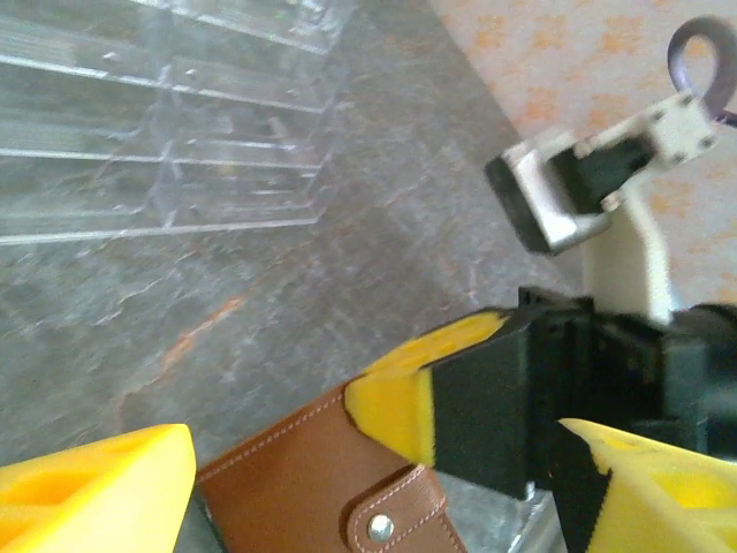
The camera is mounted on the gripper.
the spot at pixel (620, 339) z-depth (cm):
13.6
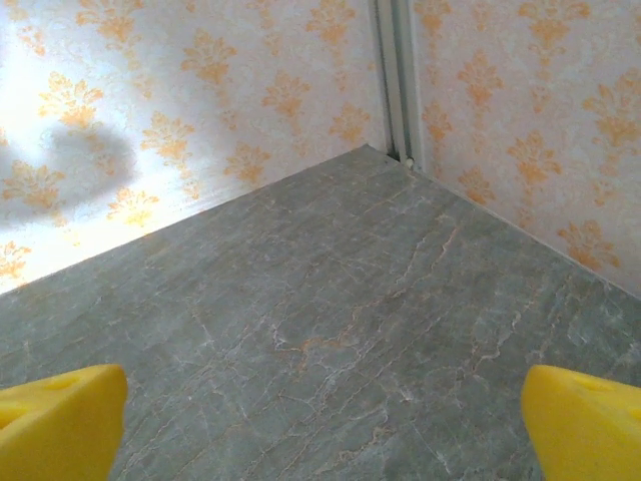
the spot at pixel (63, 342) z-depth (cm):
34.6
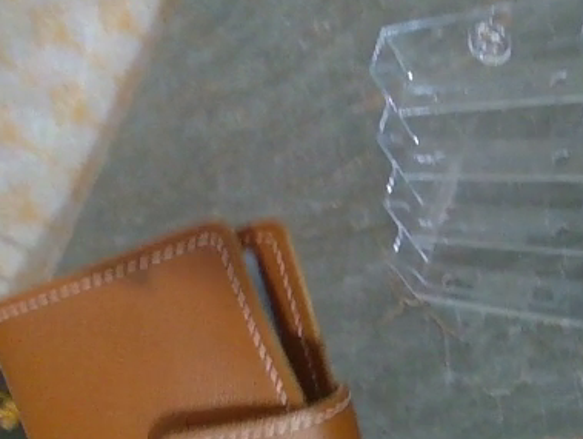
the spot at pixel (122, 94) z-depth (cm):
81.2
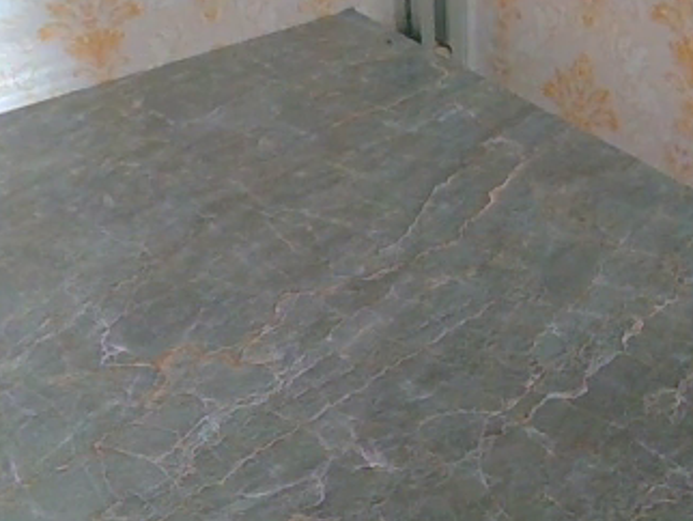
the spot at pixel (437, 291) z-depth (cm):
29.7
